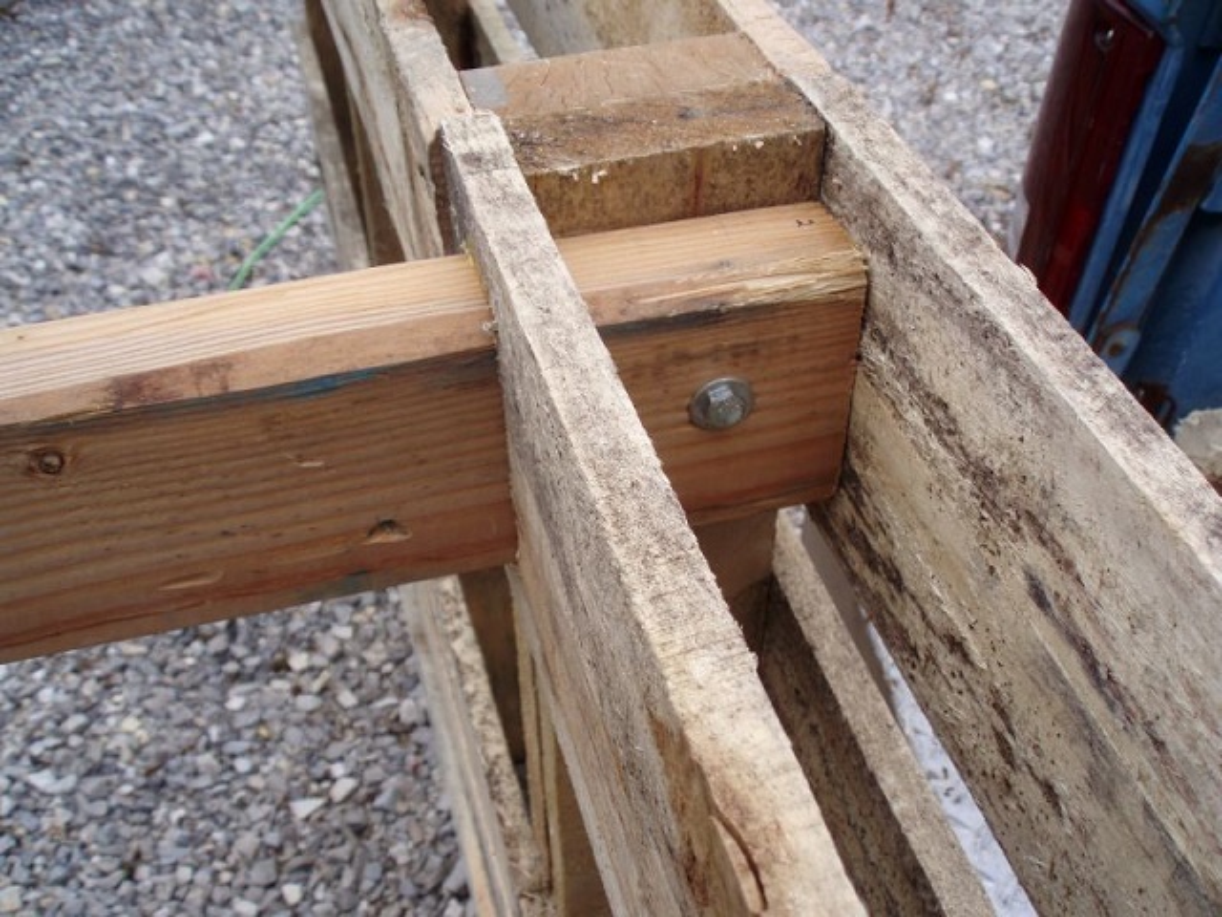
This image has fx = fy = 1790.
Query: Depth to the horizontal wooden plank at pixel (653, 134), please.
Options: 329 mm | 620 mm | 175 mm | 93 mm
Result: 620 mm
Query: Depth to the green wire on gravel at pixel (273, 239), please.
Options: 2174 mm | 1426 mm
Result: 1426 mm
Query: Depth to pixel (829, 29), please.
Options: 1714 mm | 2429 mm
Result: 1714 mm
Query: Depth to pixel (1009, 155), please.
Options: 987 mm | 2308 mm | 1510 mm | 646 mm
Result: 1510 mm
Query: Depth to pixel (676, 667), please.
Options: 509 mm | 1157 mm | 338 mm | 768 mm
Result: 509 mm
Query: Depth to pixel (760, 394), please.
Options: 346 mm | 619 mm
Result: 619 mm
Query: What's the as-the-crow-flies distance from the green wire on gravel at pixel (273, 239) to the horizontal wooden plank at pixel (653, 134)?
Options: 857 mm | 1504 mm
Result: 857 mm
